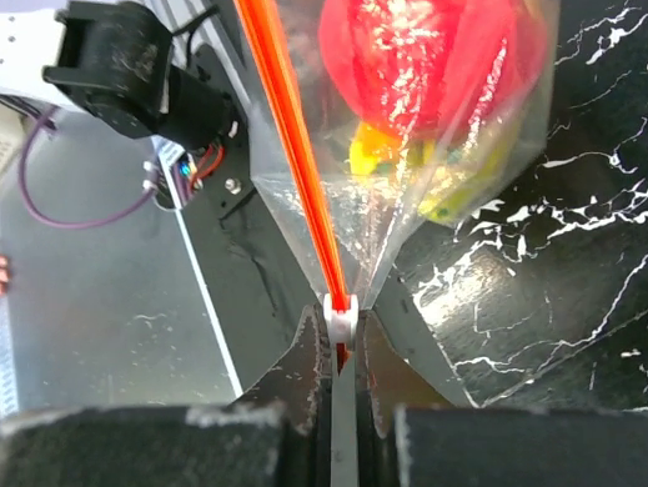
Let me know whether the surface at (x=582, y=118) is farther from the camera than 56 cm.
no

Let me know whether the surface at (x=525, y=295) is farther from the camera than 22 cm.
yes

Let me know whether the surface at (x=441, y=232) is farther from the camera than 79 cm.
no

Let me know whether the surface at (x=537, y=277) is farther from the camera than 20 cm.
yes

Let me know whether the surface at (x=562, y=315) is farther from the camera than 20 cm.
yes

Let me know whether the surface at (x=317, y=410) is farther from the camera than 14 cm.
no

